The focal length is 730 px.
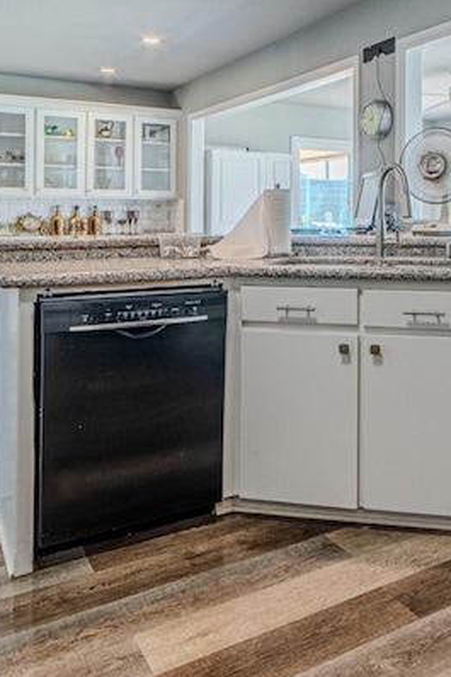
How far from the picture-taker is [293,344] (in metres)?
2.56

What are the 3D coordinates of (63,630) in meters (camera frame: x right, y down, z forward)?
(-0.39, 0.72, 2.15)

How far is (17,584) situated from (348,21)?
11.0ft

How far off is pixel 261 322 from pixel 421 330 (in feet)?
1.85

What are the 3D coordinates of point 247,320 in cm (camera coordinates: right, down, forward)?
(9, -8, 261)

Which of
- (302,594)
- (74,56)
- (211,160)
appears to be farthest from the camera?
(211,160)

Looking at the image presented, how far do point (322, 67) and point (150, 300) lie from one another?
2.62 meters

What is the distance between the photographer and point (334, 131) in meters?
7.81

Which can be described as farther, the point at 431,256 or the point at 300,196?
the point at 300,196

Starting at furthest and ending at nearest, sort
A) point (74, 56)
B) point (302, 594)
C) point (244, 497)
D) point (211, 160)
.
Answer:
point (211, 160), point (74, 56), point (244, 497), point (302, 594)

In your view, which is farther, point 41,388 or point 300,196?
point 300,196

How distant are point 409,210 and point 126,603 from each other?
230 cm

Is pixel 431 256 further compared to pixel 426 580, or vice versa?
pixel 431 256

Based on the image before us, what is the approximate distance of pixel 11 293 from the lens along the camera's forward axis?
238cm

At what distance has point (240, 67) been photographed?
219 inches

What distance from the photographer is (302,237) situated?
3.36m

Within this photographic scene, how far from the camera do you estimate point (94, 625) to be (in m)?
2.16

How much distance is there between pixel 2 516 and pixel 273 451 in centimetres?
89

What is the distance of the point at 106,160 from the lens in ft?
22.7

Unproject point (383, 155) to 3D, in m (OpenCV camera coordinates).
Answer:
(0.86, -1.00, 3.79)

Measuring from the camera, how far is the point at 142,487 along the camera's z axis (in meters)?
2.58

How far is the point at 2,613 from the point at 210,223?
16.6 feet

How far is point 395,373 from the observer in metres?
2.43
